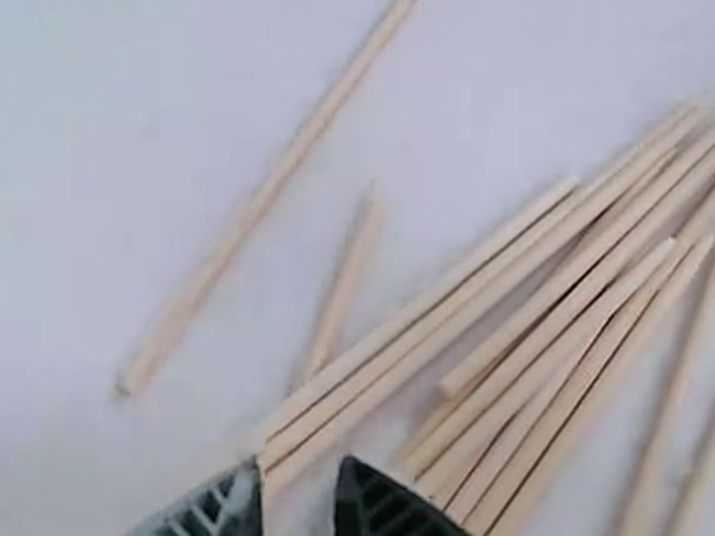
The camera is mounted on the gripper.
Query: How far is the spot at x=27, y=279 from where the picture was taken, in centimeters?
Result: 22.2 centimeters from the camera.
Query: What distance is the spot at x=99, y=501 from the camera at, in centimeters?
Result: Close to 19.9 centimeters.
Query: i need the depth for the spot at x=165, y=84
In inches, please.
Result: It's about 9.9 inches away.
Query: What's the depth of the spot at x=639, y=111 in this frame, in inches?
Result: I'd say 10.2 inches.
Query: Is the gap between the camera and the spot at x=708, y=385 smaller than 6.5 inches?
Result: no
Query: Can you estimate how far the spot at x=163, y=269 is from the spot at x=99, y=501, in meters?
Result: About 0.062 meters.
